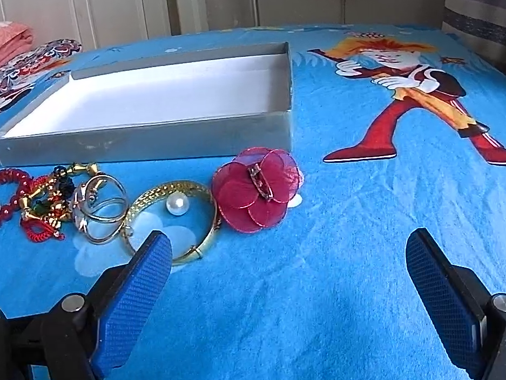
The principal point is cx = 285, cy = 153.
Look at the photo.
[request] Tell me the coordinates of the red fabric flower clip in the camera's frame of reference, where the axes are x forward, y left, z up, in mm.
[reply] (173, 18, -20)
